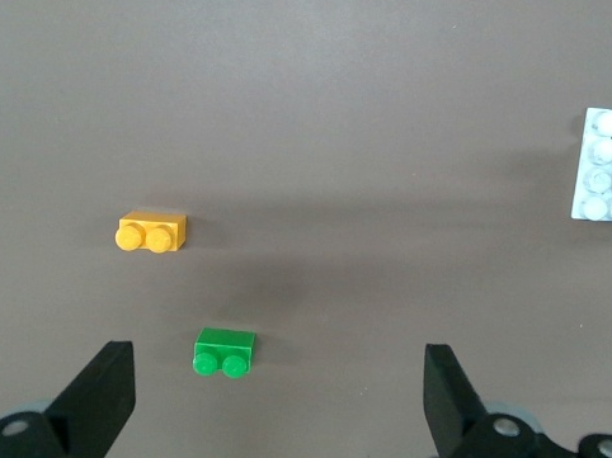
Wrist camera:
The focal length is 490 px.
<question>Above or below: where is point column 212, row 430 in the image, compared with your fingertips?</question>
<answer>below</answer>
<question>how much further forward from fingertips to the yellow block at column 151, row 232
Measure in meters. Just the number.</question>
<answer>0.343</answer>
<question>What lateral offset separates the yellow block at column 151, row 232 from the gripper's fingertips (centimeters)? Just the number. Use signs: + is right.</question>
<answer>-15.7</answer>
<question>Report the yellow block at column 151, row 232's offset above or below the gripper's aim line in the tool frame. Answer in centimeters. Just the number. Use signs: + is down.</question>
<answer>3.4</answer>
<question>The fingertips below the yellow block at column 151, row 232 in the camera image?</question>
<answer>yes</answer>
